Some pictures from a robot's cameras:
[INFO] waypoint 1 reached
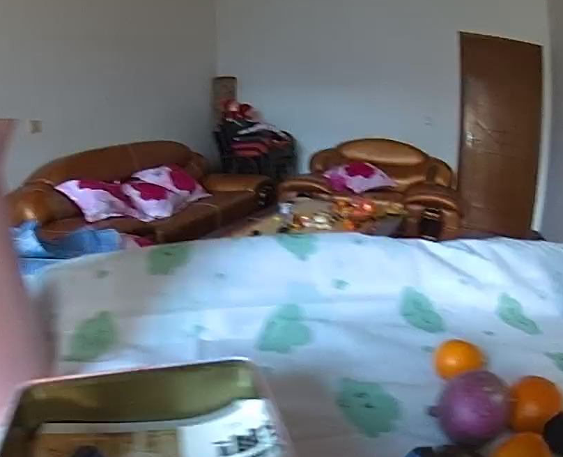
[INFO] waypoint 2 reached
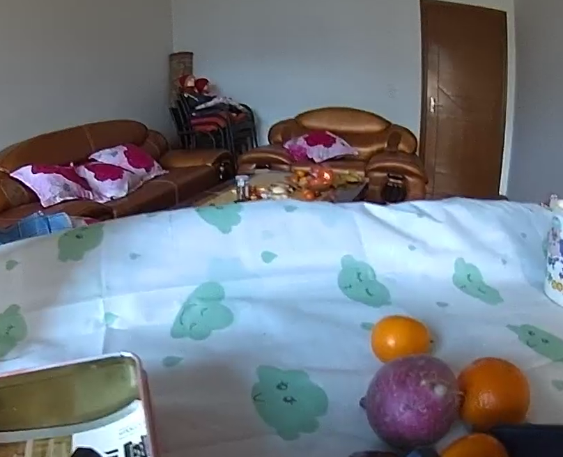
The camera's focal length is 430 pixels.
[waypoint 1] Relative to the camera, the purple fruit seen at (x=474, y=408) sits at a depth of 0.21 meters.
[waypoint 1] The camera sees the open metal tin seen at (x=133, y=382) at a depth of 0.23 meters.
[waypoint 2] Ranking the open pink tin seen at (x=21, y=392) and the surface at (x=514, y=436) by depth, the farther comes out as the open pink tin seen at (x=21, y=392).
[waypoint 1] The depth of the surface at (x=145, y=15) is 3.45 meters.
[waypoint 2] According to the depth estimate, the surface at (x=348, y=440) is 0.20 meters from the camera.
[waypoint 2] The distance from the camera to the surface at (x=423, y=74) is 3.92 meters.
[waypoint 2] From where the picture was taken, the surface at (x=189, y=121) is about 4.03 meters away.
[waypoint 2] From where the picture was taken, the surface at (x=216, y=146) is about 4.03 meters away.
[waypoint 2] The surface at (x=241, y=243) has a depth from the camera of 0.38 meters.
